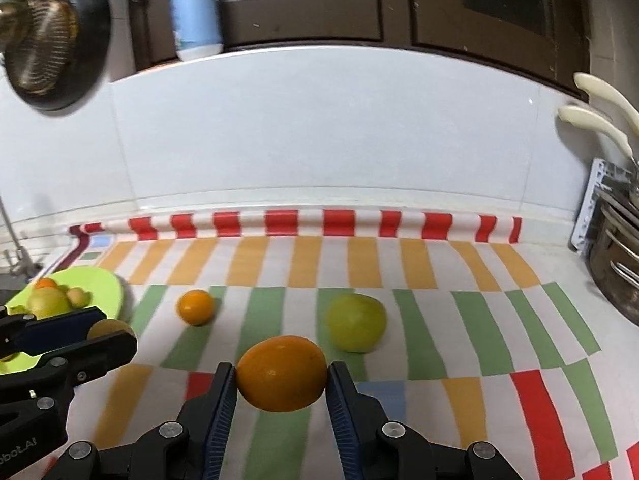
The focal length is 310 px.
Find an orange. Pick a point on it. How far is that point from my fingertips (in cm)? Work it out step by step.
Where the fingertips would meet: pixel (283, 373), depth: about 12.9 cm
Orange: pixel (282, 380), depth: about 10.8 cm
Ahead = object depth - fingertip depth = 10.8 - 12.9 = -2.1 cm
Right of the fingertips: about -0.1 cm
Down from the fingertips: about -0.3 cm
Distance = sqrt(ahead^2 + right^2 + down^2) = sqrt((-2.1)^2 + (-0.1)^2 + (-0.3)^2) = 2.1 cm
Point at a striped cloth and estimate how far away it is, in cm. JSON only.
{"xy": [429, 343], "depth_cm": 25.6}
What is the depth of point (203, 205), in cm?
42.8
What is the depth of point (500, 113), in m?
0.289
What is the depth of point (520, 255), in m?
0.341
